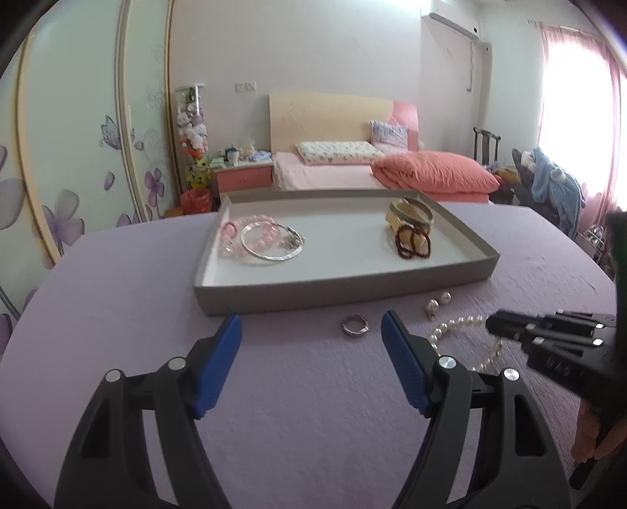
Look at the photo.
**What's the camera depth reading for the point at (163, 324)? Use a full sentence.**
In camera coordinates, the point at (163, 324) has a depth of 17.9 centimetres.

**The grey tray @ (345, 288) is it farther from camera than the pink nightstand @ (243, 176)? Write 1 for yes and 0 for no.**
0

**Determine whether the orange quilt @ (431, 176) or the purple cloth @ (137, 298) is closer to the camera. Use a full sentence.**
In the depth comparison of the orange quilt @ (431, 176) and the purple cloth @ (137, 298), the closer one is the purple cloth.

**Distance of the point at (456, 194) from the lens? Use a full sentence.**
Looking through the camera, the point at (456, 194) is about 112.9 centimetres away.

**distance camera the point at (393, 141)
Use a full sentence.**
Measured from the camera, the point at (393, 141) is 193.0 centimetres away.

